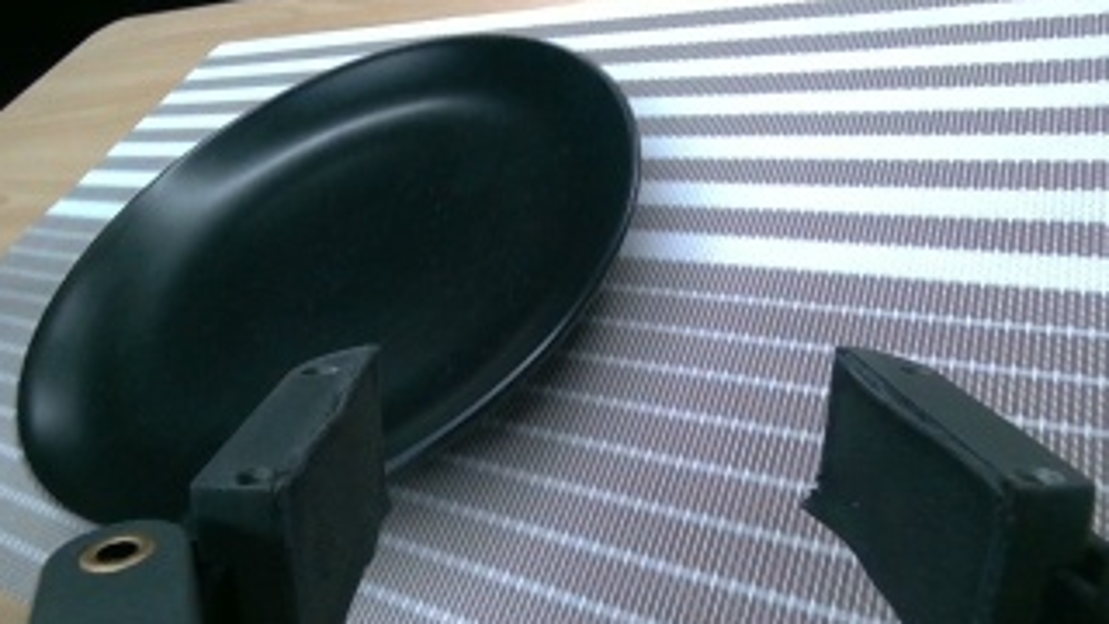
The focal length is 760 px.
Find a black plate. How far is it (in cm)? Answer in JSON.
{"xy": [400, 216], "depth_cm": 26.3}
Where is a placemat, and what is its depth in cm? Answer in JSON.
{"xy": [618, 618], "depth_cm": 15.9}
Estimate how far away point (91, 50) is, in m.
0.53
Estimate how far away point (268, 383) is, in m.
0.23
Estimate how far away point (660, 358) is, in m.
0.20
